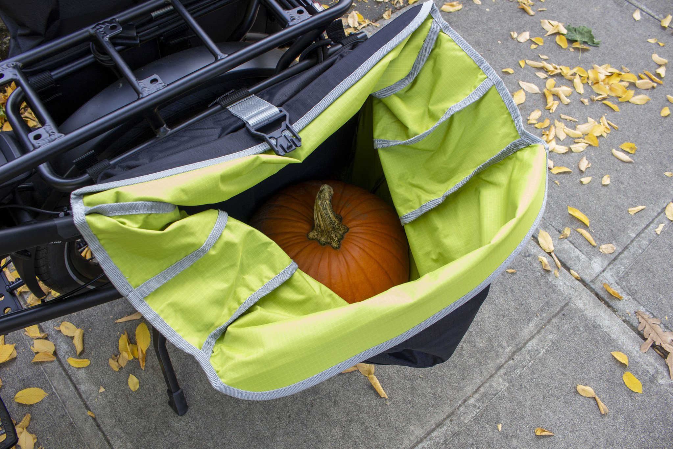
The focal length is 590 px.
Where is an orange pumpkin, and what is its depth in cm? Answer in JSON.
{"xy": [338, 237], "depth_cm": 93.1}
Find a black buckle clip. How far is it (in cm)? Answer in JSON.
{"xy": [277, 133], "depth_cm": 73.0}
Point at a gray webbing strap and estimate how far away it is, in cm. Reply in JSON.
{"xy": [253, 110], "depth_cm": 74.5}
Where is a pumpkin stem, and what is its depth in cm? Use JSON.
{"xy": [326, 220], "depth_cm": 90.3}
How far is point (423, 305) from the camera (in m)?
0.673
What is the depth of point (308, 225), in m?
0.953
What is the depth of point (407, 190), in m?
0.917
